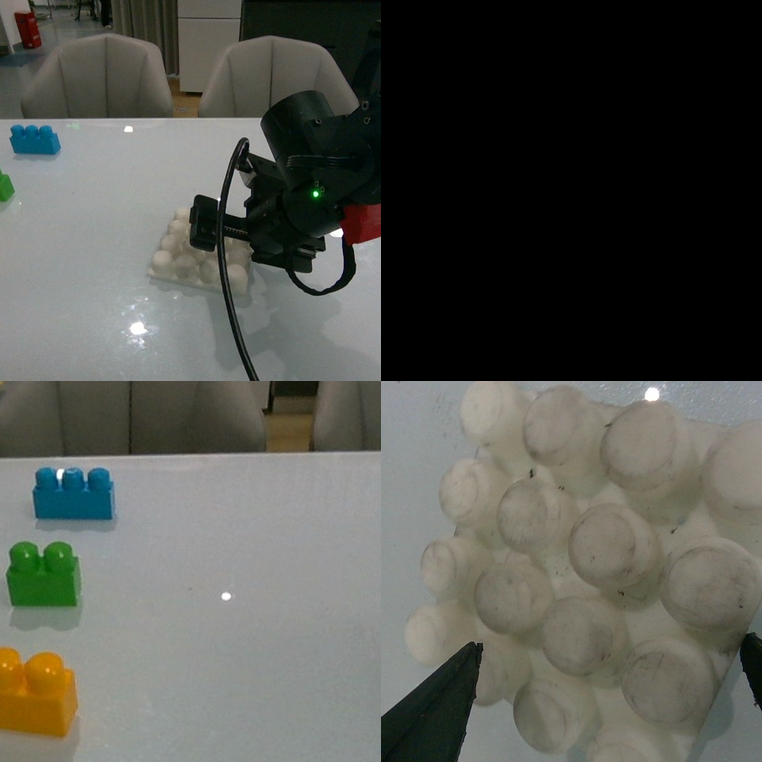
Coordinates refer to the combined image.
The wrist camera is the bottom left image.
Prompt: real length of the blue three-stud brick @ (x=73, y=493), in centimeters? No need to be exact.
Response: About 10cm.

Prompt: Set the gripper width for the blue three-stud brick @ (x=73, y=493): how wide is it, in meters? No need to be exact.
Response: My estimate is 0.06m.

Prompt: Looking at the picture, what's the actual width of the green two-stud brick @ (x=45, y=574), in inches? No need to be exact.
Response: roughly 3in

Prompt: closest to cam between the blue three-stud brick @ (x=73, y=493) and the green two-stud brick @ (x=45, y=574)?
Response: Pretty sure it's the green two-stud brick.

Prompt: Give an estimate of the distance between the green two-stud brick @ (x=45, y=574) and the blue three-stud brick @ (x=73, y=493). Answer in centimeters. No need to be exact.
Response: About 18cm, straight-line.

